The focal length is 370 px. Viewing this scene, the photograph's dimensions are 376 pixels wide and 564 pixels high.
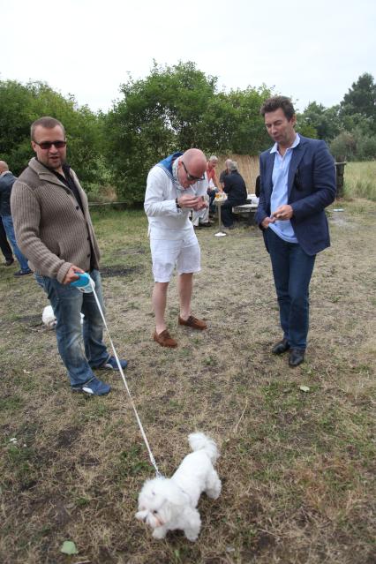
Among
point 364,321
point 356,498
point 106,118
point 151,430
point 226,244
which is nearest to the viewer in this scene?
point 356,498

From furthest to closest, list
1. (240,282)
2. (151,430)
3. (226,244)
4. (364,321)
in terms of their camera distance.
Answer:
(226,244)
(240,282)
(364,321)
(151,430)

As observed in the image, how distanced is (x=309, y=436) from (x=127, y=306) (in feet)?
8.93

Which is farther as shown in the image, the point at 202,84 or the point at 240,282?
the point at 202,84

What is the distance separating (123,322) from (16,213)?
81.2 inches

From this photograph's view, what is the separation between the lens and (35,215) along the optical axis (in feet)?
7.27

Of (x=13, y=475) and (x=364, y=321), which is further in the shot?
(x=364, y=321)

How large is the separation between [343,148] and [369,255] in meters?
29.4

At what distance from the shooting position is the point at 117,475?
2.12 m

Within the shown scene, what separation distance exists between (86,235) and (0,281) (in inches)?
156

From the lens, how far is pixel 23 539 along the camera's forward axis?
1792 mm

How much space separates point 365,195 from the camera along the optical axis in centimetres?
1114

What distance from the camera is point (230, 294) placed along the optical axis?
4.68m

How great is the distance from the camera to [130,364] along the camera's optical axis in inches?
127

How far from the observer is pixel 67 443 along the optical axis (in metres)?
2.38

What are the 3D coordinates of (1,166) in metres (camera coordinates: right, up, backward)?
(-2.95, 1.82, -5.77)

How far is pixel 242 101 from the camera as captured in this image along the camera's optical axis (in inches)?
480

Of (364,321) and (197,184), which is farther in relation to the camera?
(364,321)

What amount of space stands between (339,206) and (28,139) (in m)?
9.03

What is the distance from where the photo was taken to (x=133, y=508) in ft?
6.25

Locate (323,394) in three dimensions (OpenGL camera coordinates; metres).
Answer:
(0.99, -0.82, -2.68)

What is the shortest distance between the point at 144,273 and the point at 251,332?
98.4 inches

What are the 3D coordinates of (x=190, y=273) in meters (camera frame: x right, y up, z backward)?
(0.02, 0.08, -3.46)
